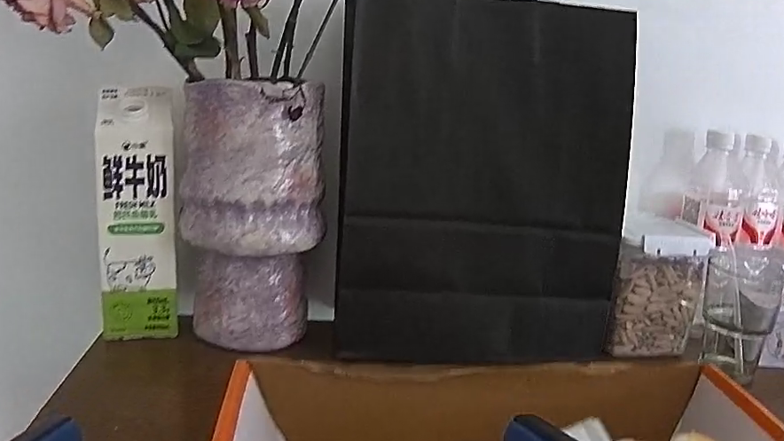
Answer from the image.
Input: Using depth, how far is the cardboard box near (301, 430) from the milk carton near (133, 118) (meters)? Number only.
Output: 0.317
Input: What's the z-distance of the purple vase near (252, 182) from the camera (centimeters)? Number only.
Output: 54.6
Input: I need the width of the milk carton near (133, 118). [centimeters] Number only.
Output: 6.9
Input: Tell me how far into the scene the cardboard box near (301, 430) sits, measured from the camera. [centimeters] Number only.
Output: 42.4
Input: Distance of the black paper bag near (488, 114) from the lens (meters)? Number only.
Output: 0.542
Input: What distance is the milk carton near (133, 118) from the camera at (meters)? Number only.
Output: 0.573
